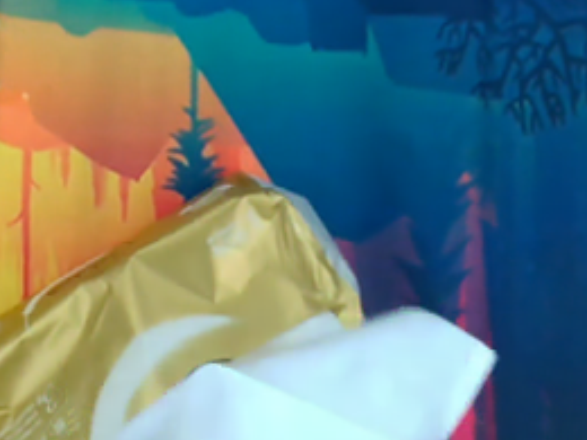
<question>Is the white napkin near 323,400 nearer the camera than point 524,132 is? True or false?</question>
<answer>True</answer>
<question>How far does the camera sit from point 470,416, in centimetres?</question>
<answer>36.9</answer>
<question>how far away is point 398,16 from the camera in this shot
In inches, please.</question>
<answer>14.3</answer>
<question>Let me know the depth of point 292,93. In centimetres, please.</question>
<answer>35.6</answer>
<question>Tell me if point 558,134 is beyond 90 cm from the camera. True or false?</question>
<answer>False</answer>
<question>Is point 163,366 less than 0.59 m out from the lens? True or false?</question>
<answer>True</answer>
